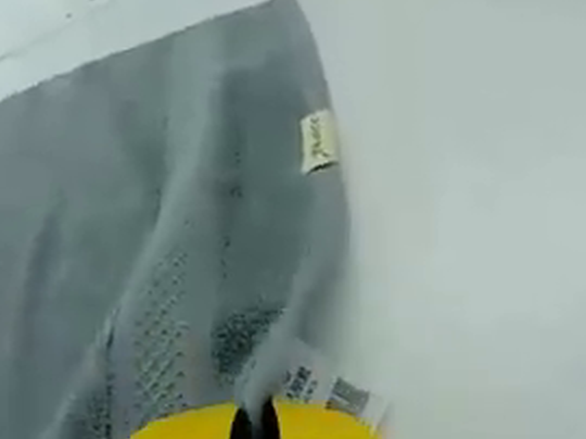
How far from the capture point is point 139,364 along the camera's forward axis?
0.17m

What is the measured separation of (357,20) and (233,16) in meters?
0.10

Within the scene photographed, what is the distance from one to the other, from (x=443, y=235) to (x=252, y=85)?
144mm

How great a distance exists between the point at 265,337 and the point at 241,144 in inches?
4.27

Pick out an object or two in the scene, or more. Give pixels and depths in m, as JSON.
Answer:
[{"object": "barcode tag", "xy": [337, 392], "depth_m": 0.146}, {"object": "small yellowish label", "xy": [320, 140], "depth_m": 0.221}]

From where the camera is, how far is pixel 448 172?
0.19 meters

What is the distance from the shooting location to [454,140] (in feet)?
0.66

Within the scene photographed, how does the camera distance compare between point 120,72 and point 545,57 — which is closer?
point 545,57

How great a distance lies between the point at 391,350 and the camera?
158 millimetres

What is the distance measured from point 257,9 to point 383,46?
0.365ft

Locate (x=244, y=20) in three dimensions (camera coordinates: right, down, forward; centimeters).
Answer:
(-3.3, -14.3, 30.7)

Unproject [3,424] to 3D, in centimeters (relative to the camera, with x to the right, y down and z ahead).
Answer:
(-13.5, 10.1, 17.1)

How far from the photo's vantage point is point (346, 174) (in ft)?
0.68

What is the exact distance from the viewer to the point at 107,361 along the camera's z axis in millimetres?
176

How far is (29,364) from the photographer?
0.19m

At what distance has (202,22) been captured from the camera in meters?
0.32

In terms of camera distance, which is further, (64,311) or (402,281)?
(64,311)
